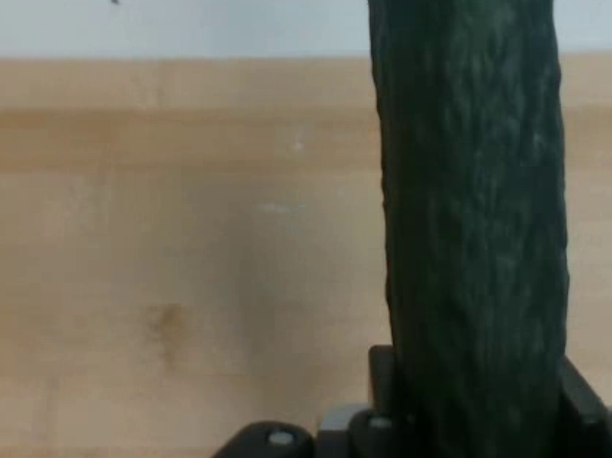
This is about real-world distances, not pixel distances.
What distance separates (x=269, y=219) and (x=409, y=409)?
0.177 meters

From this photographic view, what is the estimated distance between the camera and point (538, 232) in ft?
0.463

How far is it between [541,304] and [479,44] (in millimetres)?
43

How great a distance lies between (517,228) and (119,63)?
223 millimetres

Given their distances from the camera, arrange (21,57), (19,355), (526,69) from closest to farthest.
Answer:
(526,69) < (19,355) < (21,57)

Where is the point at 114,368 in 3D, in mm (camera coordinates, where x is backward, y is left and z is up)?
(-300, 64, -47)

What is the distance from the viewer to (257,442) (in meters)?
0.129

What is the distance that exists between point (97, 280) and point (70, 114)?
0.063 m

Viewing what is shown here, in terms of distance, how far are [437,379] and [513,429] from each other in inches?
0.58

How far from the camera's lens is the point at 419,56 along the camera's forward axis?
139mm

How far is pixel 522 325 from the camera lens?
141 millimetres

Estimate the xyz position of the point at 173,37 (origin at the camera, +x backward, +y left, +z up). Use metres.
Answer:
(-0.349, 0.052, 0.076)

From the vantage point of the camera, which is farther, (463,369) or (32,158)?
(32,158)

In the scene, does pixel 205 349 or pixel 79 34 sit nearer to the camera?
pixel 205 349

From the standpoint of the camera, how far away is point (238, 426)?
29.4 centimetres

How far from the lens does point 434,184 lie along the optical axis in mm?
139

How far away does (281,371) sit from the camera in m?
0.299

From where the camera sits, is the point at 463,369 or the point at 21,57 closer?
the point at 463,369

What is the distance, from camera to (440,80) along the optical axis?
0.450ft

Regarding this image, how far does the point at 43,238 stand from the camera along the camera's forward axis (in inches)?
12.25

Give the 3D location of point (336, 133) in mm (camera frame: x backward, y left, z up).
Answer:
(-321, -11, 35)

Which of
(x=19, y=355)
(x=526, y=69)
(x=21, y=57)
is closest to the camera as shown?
(x=526, y=69)

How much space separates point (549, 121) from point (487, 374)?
0.137ft
